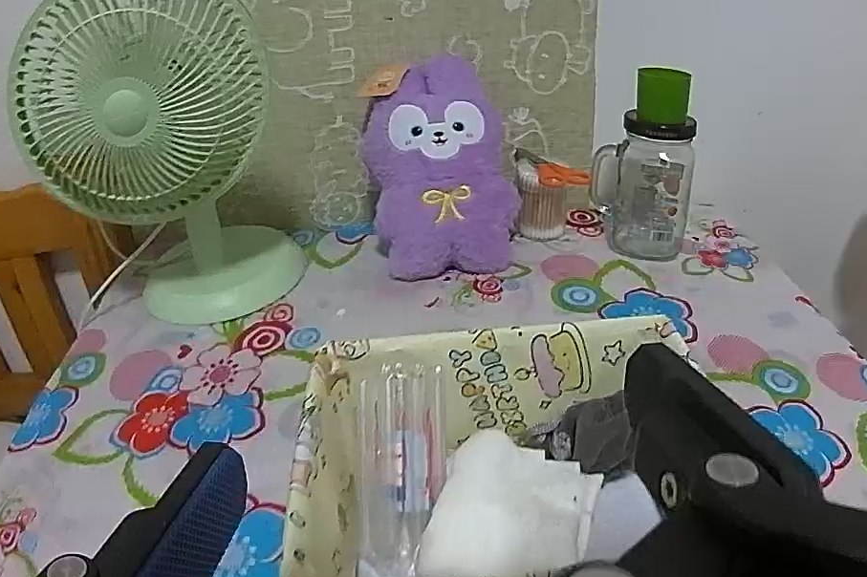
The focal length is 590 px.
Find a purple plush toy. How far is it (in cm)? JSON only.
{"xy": [432, 141], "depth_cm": 53.3}
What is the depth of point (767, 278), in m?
0.54
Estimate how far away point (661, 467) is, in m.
0.08
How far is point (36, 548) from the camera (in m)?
0.27
